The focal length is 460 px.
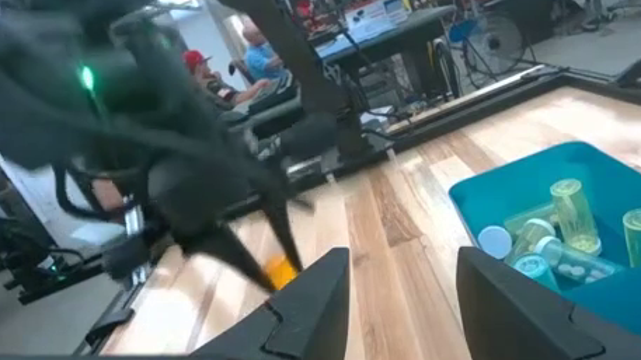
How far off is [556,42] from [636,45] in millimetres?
856

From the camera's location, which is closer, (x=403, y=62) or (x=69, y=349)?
(x=69, y=349)

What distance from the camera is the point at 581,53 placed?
10.576 ft

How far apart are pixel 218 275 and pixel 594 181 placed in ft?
1.489

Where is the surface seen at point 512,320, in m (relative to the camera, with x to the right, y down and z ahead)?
(0.032, 0.023, 0.073)

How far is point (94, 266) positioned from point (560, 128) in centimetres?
79.1

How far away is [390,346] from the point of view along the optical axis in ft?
1.151

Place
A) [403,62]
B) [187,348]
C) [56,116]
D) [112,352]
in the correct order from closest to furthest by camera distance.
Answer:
[56,116]
[187,348]
[112,352]
[403,62]

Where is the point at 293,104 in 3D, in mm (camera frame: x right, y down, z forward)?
(-74, -220, 1343)

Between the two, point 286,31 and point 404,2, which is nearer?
point 286,31

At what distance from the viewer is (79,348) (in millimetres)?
589

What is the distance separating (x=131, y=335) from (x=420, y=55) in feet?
3.456

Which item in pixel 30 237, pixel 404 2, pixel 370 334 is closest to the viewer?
pixel 370 334

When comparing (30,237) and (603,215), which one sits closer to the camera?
(603,215)

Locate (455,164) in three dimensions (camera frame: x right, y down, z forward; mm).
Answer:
(185, -21, 612)

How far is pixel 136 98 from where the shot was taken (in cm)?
28.2

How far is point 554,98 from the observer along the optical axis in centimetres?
67.9

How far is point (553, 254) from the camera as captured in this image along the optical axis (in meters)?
0.333

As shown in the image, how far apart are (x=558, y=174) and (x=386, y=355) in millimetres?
220

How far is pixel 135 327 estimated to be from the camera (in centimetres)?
57.0

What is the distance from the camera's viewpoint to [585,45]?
336.5 centimetres

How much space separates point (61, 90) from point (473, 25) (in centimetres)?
353.4

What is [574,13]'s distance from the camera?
3.646 meters
